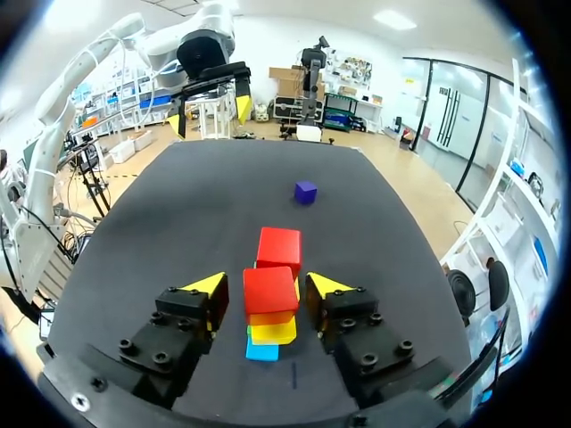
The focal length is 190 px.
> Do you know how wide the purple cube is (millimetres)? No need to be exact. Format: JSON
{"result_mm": 42}
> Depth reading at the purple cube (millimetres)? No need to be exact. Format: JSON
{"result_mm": 339}
